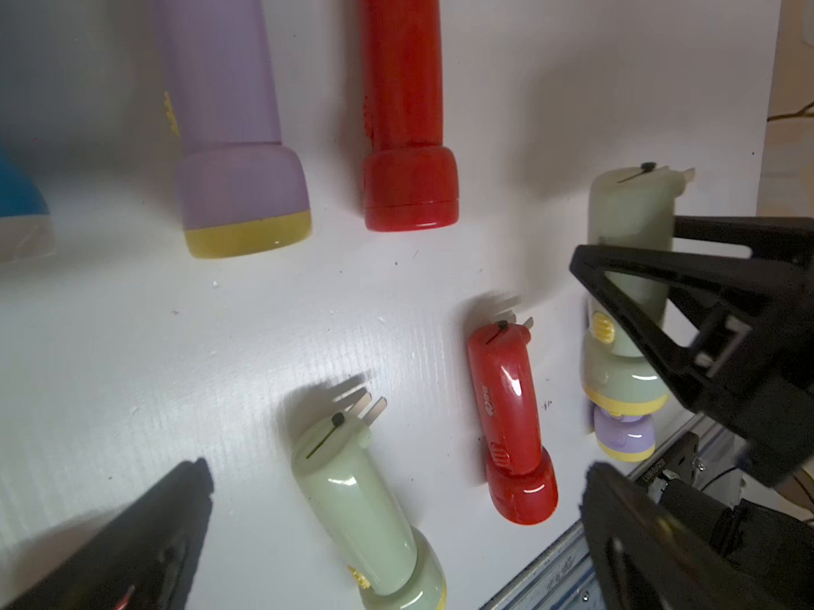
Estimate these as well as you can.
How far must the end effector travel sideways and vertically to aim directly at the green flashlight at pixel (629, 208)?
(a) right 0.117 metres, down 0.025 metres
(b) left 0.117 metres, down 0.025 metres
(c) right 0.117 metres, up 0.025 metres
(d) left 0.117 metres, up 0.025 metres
c
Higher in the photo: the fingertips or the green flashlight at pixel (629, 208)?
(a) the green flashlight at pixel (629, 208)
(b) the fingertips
a
